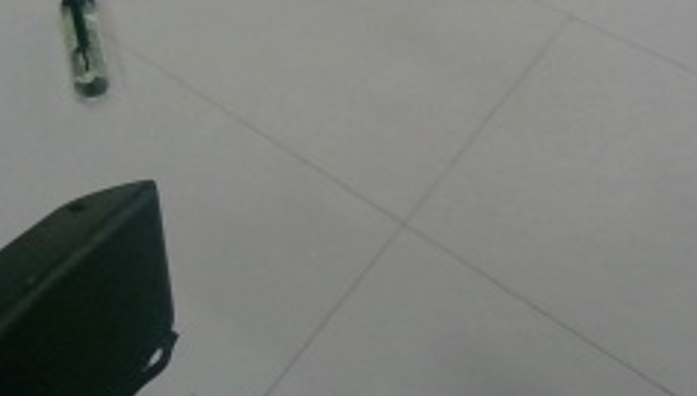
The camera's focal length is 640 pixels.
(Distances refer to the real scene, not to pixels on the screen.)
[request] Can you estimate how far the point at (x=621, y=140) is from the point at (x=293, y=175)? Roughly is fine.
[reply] 97 millimetres
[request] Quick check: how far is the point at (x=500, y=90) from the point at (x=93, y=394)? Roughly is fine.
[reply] 152 millimetres
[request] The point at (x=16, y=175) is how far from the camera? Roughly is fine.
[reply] 208 millimetres
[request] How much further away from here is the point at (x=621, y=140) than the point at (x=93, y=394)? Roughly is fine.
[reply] 104 millimetres
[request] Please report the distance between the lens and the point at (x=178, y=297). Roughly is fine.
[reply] 180 millimetres
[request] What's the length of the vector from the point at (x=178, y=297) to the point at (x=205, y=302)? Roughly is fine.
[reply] 8 millimetres
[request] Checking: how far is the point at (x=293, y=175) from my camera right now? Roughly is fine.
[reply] 192 millimetres
